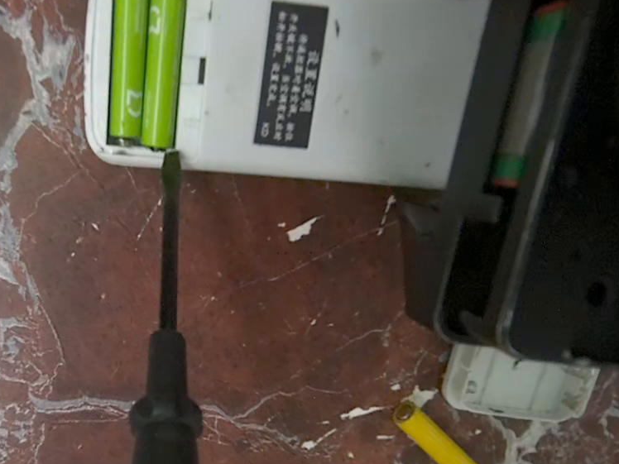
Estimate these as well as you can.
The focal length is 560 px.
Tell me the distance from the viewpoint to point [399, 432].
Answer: 237 mm
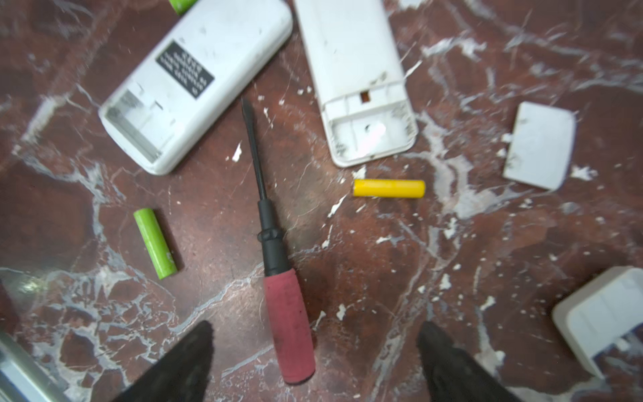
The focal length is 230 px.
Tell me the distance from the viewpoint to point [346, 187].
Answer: 150 mm
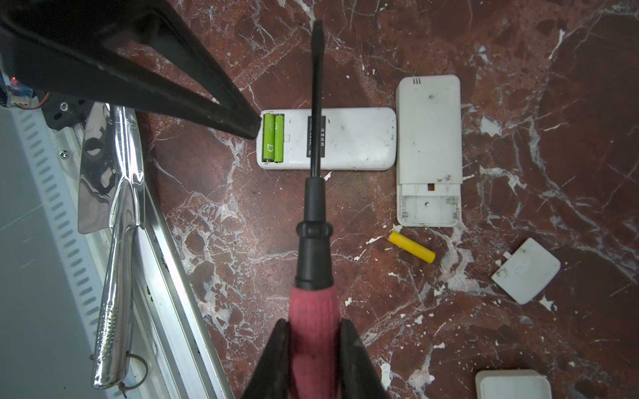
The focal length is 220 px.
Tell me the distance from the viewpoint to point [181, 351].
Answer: 241 mm
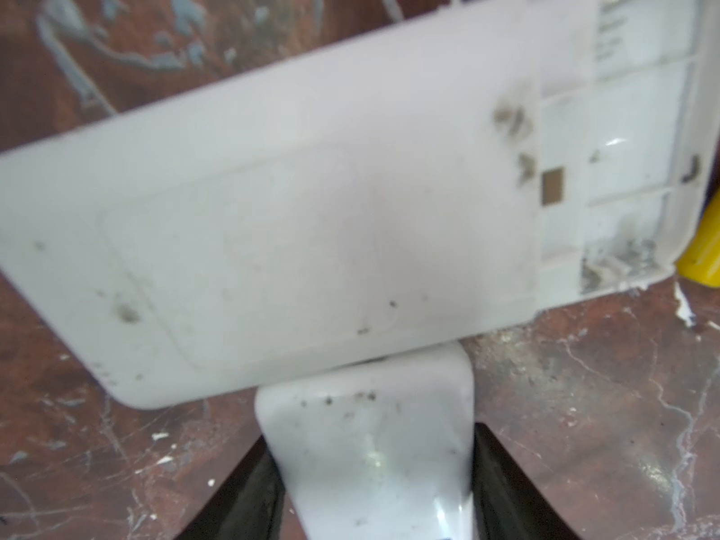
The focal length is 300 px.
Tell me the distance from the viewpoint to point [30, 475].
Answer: 106 mm
